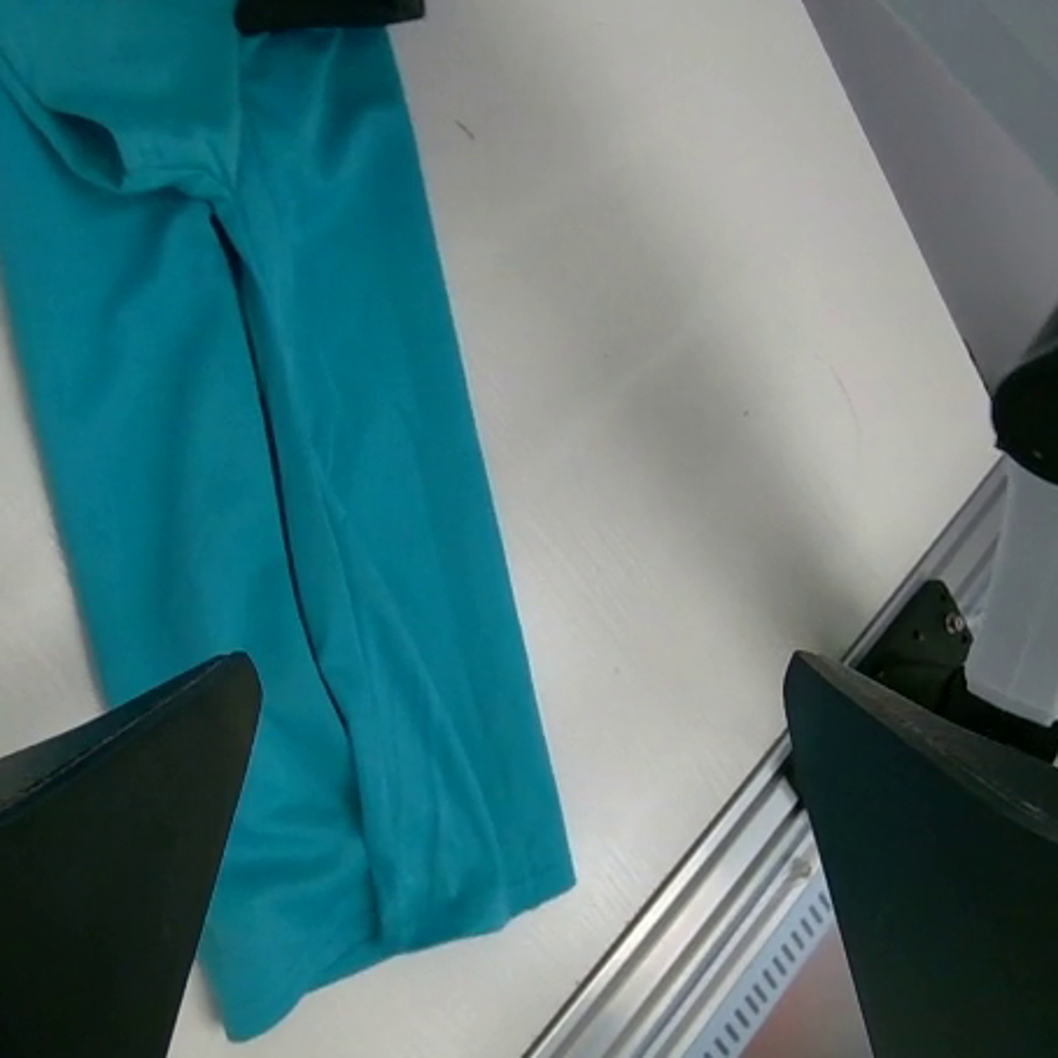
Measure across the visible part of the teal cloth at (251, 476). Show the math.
Physical size ~ 20.1 cm
Endpoints: (59, 522), (471, 424)
Apparent size = sqrt((471 - 59)**2 + (522 - 424)**2) = 423 px
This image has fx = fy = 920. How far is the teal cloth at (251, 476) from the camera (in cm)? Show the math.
Depth = focal length * physical size / apparent size = 920 * 20.1 / 423 = 43.7 cm
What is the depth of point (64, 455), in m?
0.385
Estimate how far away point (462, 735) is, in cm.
48.1
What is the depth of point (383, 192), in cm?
45.8
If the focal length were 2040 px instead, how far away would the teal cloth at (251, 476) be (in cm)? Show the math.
Depth = focal length * physical size / apparent size = 2040 * 20.1 / 423 = 96.9 cm
